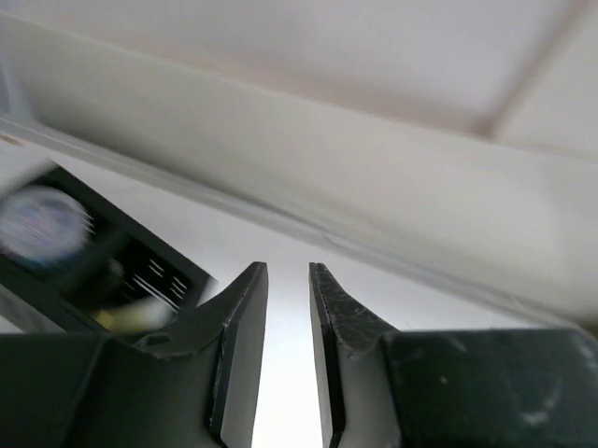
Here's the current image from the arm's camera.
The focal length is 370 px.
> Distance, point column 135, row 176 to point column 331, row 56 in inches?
12.6 inches.
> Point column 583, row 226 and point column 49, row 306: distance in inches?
25.0 inches.
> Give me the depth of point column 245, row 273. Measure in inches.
5.0 inches.
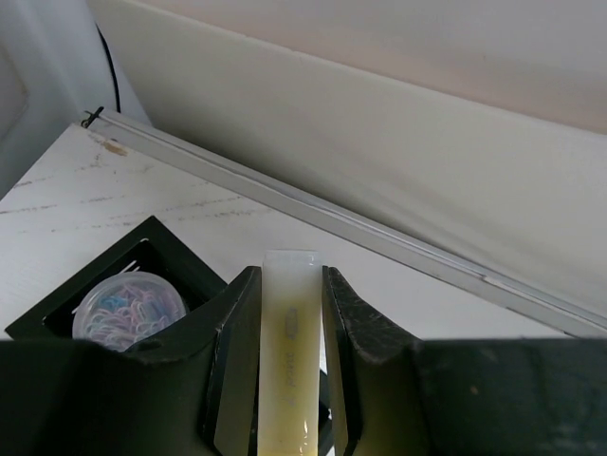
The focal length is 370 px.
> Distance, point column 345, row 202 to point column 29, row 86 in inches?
16.6 inches.
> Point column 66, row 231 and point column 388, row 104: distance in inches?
13.0 inches.
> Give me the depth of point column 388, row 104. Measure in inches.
12.2 inches.
